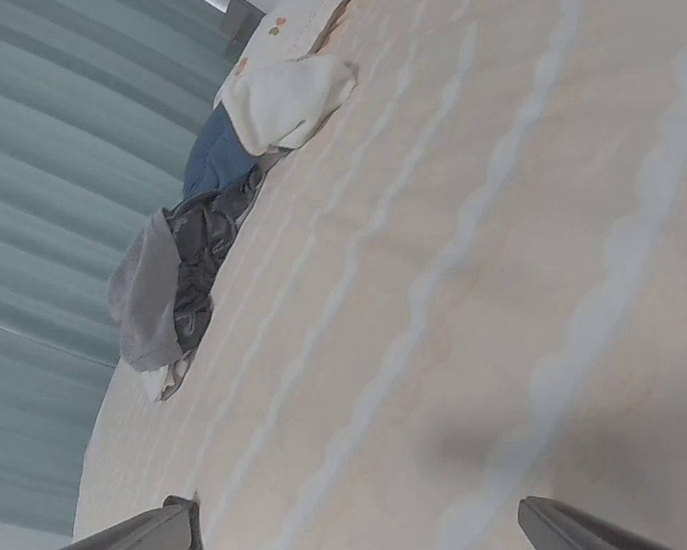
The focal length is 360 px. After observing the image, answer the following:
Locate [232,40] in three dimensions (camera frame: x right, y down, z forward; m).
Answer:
(-0.472, -1.020, 1.419)

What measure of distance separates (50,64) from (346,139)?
5.192ft

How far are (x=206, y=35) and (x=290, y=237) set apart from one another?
5.015ft

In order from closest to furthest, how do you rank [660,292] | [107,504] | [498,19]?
[660,292] < [498,19] < [107,504]

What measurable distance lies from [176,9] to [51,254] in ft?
3.83

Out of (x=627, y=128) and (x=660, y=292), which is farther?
(x=627, y=128)

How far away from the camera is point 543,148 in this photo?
15.0 centimetres

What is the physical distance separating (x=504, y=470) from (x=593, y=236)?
0.287 feet

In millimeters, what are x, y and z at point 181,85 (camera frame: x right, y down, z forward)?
(-673, -816, 1396)

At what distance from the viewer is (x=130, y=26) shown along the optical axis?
1.22 meters

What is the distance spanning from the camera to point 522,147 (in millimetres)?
161

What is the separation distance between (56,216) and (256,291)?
5.031ft

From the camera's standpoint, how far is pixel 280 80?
1.271 feet

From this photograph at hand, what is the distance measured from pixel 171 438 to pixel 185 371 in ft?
0.28

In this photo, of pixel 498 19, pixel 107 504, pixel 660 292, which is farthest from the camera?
pixel 107 504

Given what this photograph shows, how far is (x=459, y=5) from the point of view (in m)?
0.28

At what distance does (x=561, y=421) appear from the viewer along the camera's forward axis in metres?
0.10

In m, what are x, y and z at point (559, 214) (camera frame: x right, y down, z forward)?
(0.084, -0.026, 0.130)

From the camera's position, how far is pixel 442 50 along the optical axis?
0.875 ft

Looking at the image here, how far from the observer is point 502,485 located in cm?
10.1

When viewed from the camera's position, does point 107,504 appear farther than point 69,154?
No

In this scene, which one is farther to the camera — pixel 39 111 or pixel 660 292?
pixel 39 111

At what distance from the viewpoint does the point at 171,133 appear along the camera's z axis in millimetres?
1442
